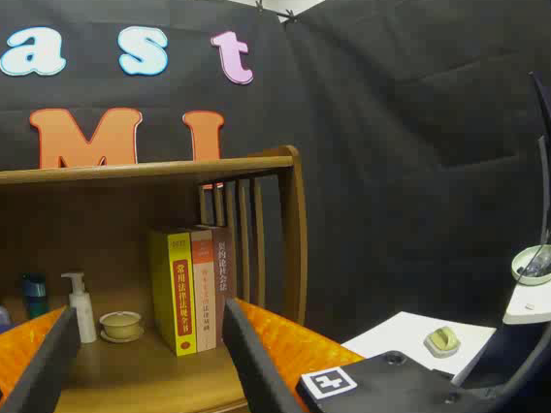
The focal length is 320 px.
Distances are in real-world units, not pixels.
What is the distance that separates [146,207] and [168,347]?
1.151 ft

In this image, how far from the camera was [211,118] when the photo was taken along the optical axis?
118.4cm

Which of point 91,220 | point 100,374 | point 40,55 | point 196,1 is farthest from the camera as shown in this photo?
point 196,1

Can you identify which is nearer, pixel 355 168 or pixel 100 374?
pixel 100 374

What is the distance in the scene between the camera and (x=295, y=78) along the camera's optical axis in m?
1.58

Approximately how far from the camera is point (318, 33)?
5.158 feet

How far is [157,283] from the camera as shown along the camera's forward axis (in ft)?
1.96

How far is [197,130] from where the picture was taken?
1.14m

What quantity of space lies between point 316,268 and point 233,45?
1.28 m

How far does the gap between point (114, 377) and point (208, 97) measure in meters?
1.14

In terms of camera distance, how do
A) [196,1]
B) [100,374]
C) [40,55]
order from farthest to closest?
[196,1] → [40,55] → [100,374]

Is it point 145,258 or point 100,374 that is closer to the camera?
point 100,374

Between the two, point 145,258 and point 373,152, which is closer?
point 145,258

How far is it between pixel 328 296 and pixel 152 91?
1.31m

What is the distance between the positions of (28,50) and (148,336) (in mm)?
1135

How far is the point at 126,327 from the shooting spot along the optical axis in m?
0.55

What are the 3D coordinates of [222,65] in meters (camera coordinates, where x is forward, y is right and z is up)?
(1.269, -0.189, 0.709)

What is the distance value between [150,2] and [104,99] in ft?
2.20

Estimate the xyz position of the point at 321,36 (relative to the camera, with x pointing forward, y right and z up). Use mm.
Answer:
(1566, 358, 1054)

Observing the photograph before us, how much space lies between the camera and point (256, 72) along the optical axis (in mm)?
1397

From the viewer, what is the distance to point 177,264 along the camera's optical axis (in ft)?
1.71

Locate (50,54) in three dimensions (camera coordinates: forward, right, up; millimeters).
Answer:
(788, -737, 631)

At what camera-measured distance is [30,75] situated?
0.74 m
